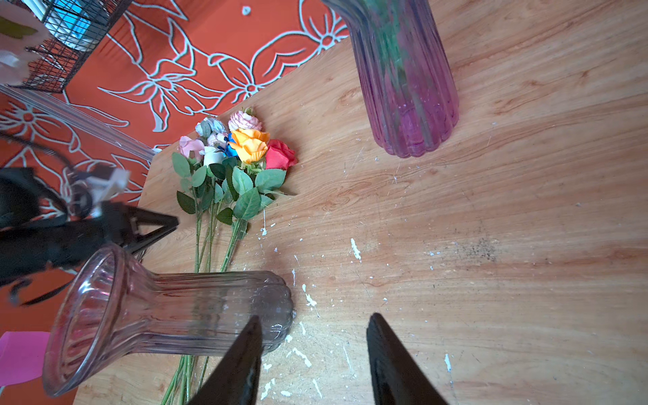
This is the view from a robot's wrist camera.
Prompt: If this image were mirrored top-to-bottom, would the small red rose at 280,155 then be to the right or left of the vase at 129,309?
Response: right

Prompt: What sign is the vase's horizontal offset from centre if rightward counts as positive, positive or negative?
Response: negative

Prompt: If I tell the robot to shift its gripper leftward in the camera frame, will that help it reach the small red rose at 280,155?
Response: yes

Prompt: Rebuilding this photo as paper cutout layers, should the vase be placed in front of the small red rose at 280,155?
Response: yes

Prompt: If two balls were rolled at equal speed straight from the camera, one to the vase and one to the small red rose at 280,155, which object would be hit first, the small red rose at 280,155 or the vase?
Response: the vase

